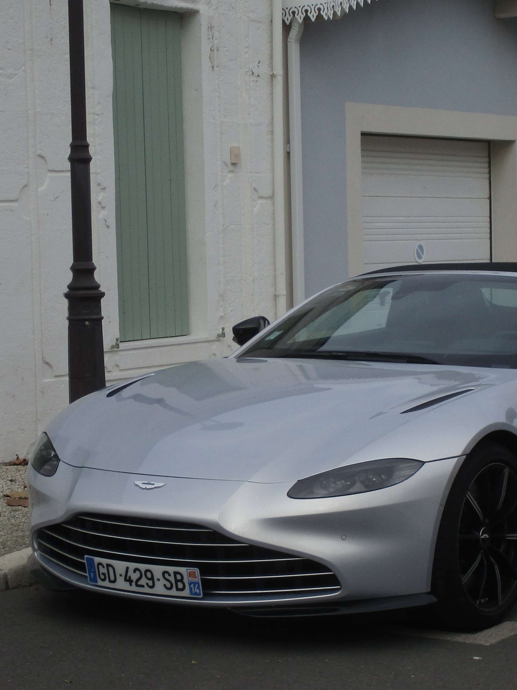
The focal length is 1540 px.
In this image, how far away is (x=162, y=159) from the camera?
38.0 feet

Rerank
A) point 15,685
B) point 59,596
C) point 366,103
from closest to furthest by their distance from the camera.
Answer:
point 15,685 < point 59,596 < point 366,103

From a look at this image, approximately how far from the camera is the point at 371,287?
7769 mm

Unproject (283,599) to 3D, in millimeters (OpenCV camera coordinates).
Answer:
(93, 938, 5644)

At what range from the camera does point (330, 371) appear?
686cm

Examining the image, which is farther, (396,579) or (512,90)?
(512,90)

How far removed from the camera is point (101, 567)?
595 cm

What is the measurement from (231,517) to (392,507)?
23.5 inches

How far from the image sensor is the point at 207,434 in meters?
6.10

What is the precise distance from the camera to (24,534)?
783 centimetres

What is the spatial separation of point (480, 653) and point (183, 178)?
265 inches

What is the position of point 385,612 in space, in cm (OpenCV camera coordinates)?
(48, 102, 581)

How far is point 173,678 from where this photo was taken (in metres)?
5.40

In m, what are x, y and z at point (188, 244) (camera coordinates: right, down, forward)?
(-0.53, -0.76, 11.85)

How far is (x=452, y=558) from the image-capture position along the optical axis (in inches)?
227

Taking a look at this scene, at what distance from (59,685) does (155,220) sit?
6511 mm

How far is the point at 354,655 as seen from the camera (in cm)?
571

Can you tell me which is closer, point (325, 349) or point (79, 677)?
point (79, 677)

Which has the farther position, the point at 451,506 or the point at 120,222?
the point at 120,222

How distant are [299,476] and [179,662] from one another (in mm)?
812

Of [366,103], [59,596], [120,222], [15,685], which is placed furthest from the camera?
[366,103]

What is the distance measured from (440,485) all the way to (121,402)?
5.45 ft

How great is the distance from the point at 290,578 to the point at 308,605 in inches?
4.7
